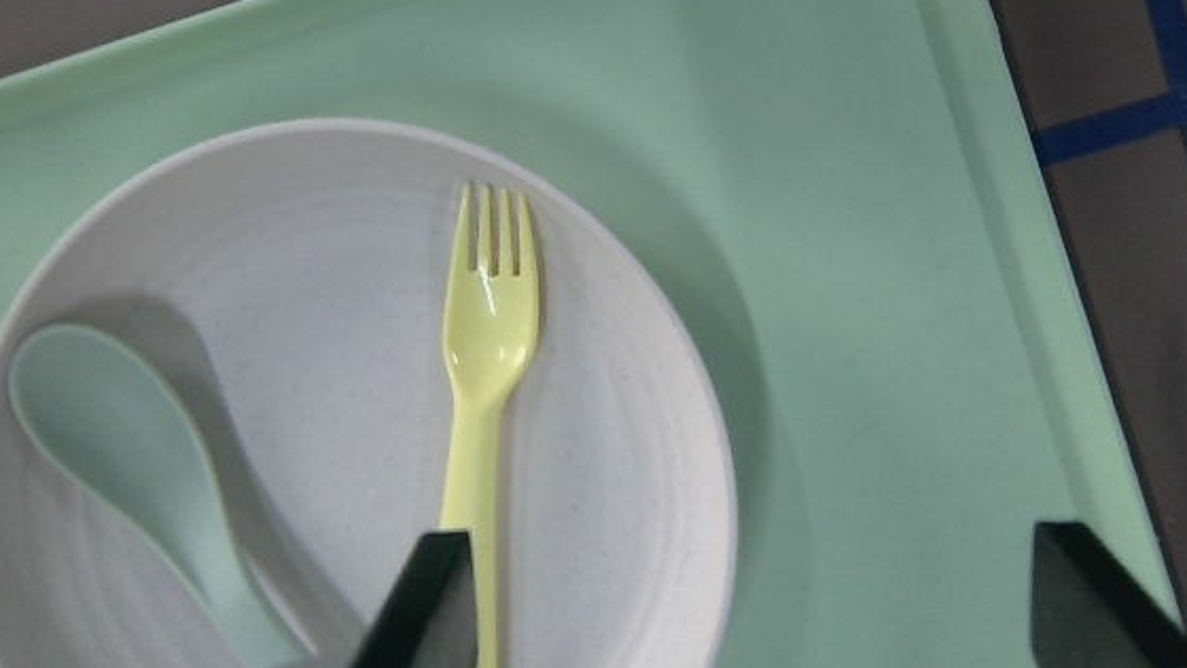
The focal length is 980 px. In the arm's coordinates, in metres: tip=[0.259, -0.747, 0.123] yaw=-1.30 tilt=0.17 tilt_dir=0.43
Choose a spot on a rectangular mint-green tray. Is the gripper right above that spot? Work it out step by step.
Rectangular mint-green tray: pixel (738, 43)
Where the gripper would land: (736, 458)
Offset right in the picture ~ 0.003 m
Offset up in the picture ~ 0.107 m
Picture right, in the arm's axes = (cos(yaw), sin(yaw)) = (cos(-1.30), sin(-1.30)) = (0.267, -0.964)
Picture up, in the arm's axes = (-sin(yaw), cos(yaw)) = (0.964, 0.267)
Move = offset right * picture right + offset up * picture up = 0.003 * (0.267, -0.964) + 0.107 * (0.964, 0.267) = (0.104, 0.026) m
New position = tip + move = (0.259, -0.747) + (0.104, 0.026) = (0.363, -0.721) m
Distance to move = sqrt(0.104**2 + 0.026**2) = 0.107 m
Lined up (within 0.02 m)? 0.107 >= 0.02, so no
